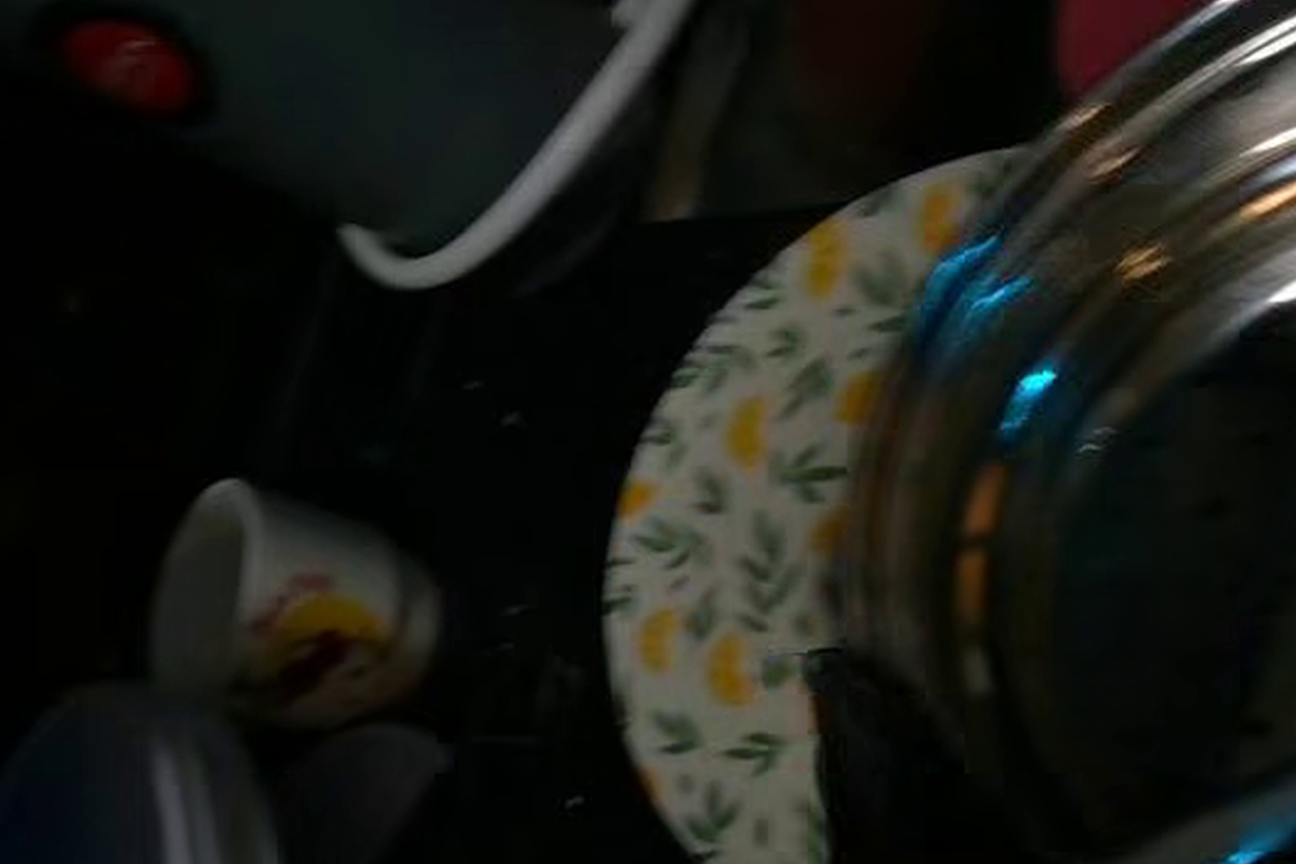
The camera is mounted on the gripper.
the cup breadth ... 0.072 meters
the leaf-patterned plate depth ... 0.281 meters
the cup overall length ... 0.106 meters
